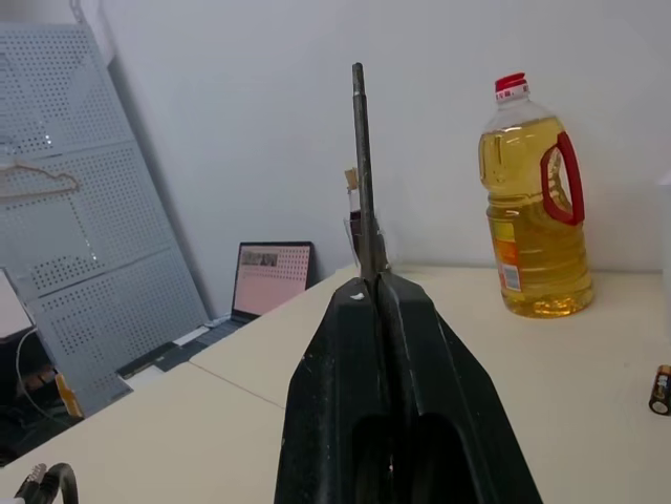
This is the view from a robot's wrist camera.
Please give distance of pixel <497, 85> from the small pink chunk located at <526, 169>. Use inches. not in view
